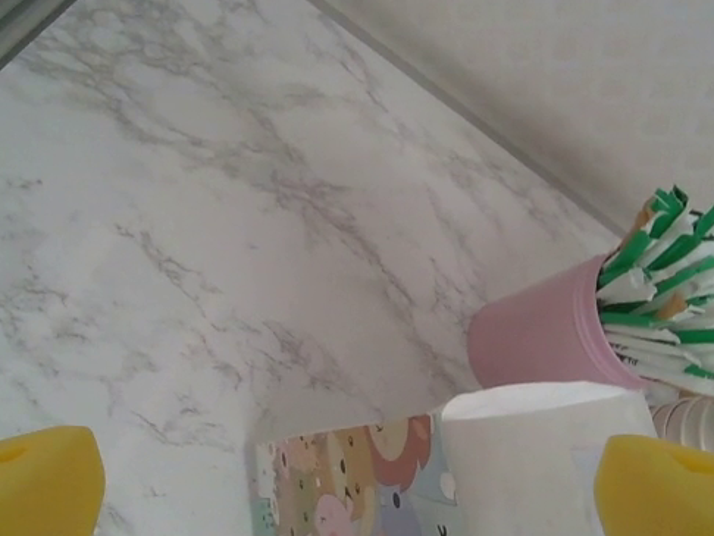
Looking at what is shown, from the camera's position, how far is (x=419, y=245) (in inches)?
22.42

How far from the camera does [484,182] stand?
635 millimetres

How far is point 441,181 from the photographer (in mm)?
608

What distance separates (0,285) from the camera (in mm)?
398

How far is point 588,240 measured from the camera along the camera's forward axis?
680 mm

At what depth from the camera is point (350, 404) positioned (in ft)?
1.59

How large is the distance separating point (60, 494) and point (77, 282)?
14.91 inches

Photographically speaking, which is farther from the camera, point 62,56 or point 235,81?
point 235,81

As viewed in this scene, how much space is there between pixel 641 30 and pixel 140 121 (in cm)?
45.2

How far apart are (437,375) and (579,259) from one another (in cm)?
25.0

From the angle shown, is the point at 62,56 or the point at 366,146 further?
the point at 366,146

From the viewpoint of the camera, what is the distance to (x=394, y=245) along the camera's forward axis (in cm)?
55.6

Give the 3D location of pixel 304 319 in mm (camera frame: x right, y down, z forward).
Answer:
(-45, 44, 492)

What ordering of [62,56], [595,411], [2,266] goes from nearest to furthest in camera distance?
[595,411]
[2,266]
[62,56]

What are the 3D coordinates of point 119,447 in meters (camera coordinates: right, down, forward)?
(-0.168, 0.127, 0.398)

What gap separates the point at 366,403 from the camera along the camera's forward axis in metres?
0.49

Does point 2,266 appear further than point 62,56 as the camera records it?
No

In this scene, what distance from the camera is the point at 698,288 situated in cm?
39.2

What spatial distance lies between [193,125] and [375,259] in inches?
8.00

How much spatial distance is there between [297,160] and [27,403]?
301mm

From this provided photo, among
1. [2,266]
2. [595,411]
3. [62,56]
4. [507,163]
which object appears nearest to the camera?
[595,411]

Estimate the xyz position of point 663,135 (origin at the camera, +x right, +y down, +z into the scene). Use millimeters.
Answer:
(318, -137, 601)

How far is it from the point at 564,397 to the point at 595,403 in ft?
0.06
